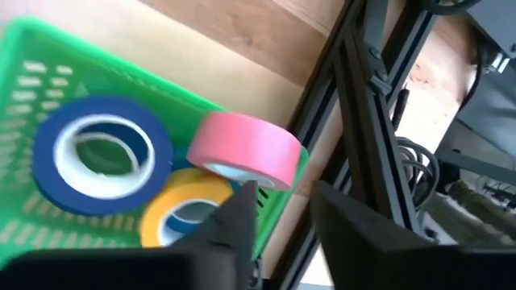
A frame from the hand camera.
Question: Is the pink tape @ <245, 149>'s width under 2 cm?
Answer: no

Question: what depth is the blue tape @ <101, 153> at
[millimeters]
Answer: I'd say 165 mm.

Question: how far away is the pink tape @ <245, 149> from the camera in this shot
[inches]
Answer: Maybe 4.7 in.

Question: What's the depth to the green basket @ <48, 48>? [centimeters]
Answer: Roughly 14.2 cm.

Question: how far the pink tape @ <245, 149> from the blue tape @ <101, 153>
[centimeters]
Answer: Around 10.5 cm.

